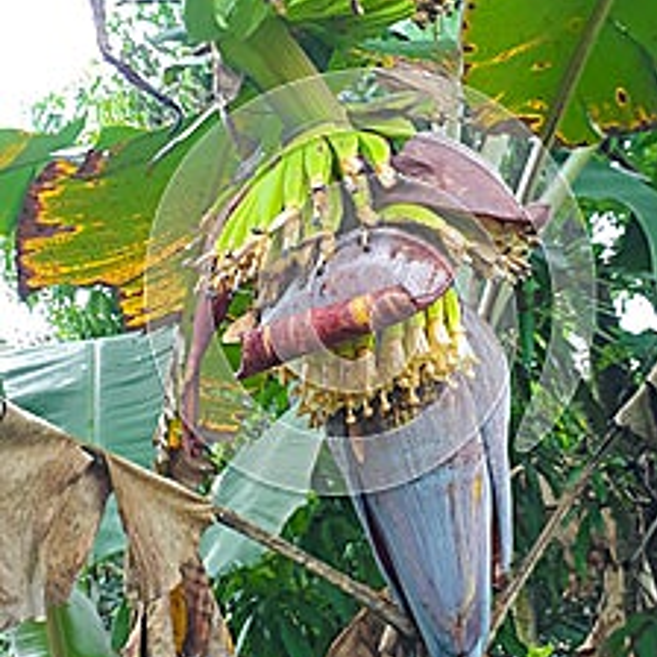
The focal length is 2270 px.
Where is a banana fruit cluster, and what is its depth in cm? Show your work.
Location: (309, 241)
Opposite edges: (283, 151), (406, 417)
Apparent size = √((406 - 283)² + (417 - 151)²) = 293 px
Physical size ≈ 22.5 cm
Depth = focal length · physical size / apparent size = 2270 · 22.5 / 293 = 174.3 cm
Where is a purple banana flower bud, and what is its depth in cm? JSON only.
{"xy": [441, 505], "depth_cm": 179.4}
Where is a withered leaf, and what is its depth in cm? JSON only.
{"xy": [168, 611], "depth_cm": 185.6}
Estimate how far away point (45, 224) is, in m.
2.14
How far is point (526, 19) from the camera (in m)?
2.31
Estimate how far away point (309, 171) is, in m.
1.74
